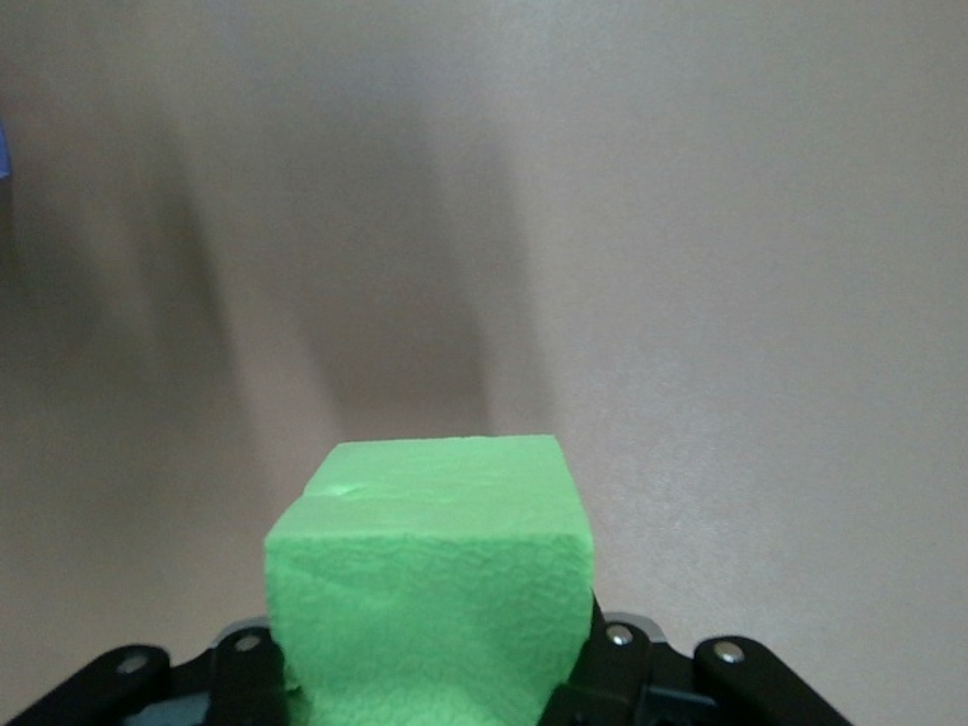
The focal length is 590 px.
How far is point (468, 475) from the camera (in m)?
0.14
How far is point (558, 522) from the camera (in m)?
0.11
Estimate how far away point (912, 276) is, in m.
0.23
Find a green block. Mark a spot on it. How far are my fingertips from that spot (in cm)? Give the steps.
Where the fingertips would meet: pixel (449, 578), depth ≈ 16.4 cm
Green block: pixel (428, 563), depth ≈ 10.6 cm
Forward = object depth - fingertip depth = 10.6 - 16.4 = -5.8 cm
Right of the fingertips ≈ 0.0 cm
Down from the fingertips ≈ -2.4 cm
Total distance = √(forward² + right² + down²) = √((-5.8)² + 0.0² + (-2.4)²) = 6.3 cm
